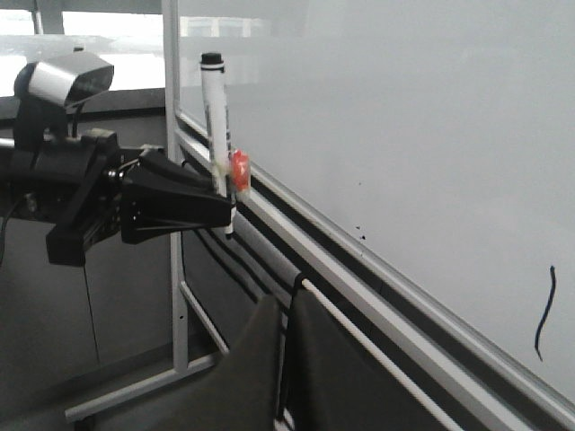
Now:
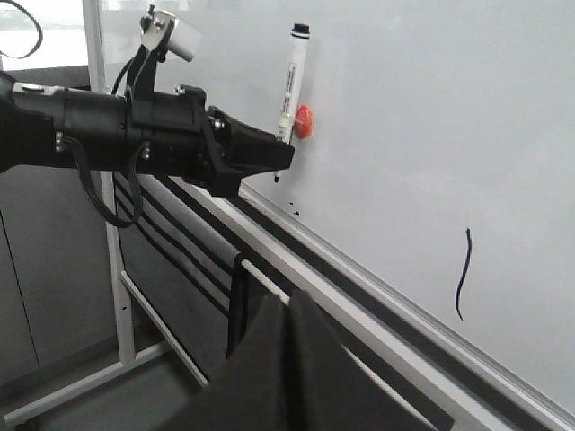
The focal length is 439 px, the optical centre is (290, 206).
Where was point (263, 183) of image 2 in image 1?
[330, 206]
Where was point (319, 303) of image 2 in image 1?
[382, 329]
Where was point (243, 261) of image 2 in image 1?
[304, 281]
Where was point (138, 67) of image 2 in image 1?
moved
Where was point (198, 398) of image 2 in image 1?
on the gripper
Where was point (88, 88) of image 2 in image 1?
[163, 109]
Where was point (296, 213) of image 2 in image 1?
[363, 237]
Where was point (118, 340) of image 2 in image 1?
[173, 348]
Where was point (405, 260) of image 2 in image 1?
[479, 294]
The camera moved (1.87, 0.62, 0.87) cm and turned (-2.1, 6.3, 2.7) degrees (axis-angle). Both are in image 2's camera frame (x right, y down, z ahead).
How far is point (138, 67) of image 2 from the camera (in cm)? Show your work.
In image 1: it moved, so can't triangulate
Estimated depth ≈ 30.8 cm
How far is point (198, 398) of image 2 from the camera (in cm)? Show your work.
In image 1: it moves with the camera, so can't triangulate
Estimated depth ≈ 7.0 cm
